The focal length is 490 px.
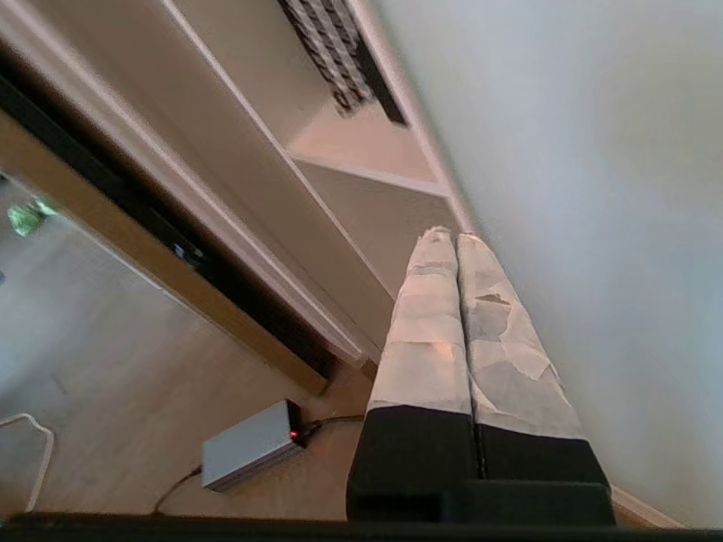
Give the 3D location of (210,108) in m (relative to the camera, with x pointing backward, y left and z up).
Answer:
(-0.625, 0.186, 0.202)

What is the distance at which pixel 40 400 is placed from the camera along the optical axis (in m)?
1.583

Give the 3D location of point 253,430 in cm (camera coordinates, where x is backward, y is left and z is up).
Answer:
(-103.1, 22.1, -32.9)

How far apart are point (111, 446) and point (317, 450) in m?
0.629

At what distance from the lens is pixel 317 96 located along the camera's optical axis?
27.24 inches

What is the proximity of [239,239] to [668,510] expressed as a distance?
71.6cm

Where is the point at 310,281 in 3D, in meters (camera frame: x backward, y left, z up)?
(-0.791, 0.079, -0.017)

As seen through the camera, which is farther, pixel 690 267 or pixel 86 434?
pixel 86 434

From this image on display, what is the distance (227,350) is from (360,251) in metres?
0.654

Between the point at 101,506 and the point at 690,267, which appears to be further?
the point at 101,506

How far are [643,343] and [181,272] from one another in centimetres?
64.9

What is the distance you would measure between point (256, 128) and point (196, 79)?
9.5 cm

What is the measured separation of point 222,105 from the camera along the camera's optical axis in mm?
633

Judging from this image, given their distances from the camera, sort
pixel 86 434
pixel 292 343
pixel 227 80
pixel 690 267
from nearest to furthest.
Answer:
1. pixel 690 267
2. pixel 227 80
3. pixel 292 343
4. pixel 86 434

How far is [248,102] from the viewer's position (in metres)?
0.637

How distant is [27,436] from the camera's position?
1.495 m

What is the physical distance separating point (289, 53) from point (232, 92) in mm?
92

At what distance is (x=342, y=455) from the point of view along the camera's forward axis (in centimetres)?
96.6

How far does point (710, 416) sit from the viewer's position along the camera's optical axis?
35.2cm

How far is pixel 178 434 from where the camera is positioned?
3.989ft

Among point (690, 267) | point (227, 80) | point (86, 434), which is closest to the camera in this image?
point (690, 267)

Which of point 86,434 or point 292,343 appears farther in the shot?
point 86,434

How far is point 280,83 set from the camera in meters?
0.654
